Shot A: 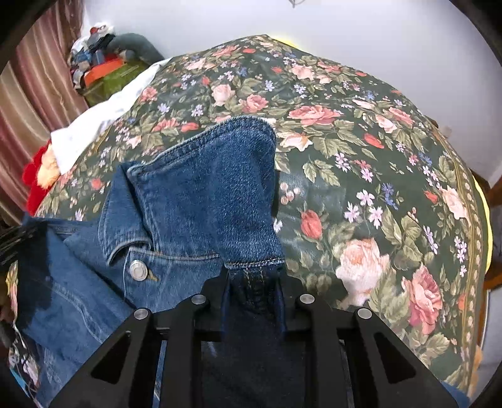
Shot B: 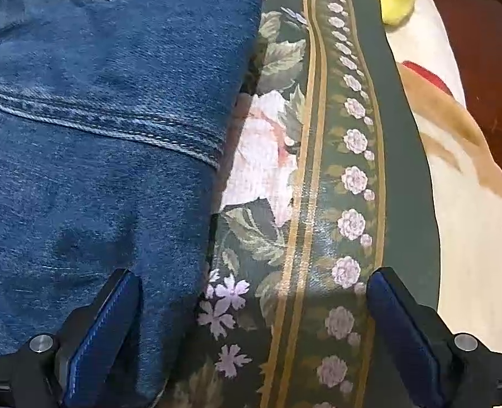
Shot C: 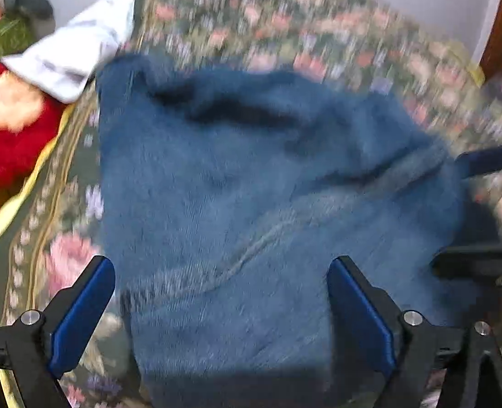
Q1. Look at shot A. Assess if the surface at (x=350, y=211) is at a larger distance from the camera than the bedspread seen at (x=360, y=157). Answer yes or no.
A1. No.

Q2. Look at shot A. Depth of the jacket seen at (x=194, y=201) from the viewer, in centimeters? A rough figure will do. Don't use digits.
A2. Twelve centimetres.

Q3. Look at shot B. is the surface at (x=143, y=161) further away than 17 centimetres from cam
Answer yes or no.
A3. No.

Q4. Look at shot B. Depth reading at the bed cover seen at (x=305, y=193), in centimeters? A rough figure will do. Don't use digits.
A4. Thirteen centimetres.

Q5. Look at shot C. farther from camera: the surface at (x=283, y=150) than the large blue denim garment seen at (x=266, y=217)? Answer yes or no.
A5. Yes.

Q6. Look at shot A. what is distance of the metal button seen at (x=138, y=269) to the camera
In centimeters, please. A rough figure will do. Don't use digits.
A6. Thirteen centimetres.

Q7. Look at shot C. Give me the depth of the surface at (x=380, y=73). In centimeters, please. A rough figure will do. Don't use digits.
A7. Thirty-four centimetres.

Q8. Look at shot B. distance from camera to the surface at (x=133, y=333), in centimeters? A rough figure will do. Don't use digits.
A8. Eleven centimetres.

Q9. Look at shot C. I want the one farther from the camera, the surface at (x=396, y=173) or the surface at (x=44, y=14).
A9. The surface at (x=44, y=14).

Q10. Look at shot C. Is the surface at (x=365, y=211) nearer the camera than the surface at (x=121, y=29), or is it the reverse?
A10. The surface at (x=365, y=211).

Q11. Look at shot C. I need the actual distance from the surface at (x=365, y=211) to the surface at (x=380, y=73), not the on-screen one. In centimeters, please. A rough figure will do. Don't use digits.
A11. Twenty-nine centimetres.

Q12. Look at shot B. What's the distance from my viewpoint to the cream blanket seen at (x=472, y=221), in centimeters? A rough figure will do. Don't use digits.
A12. Fifteen centimetres.

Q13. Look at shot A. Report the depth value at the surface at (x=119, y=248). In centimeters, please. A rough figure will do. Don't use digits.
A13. Thirteen centimetres.

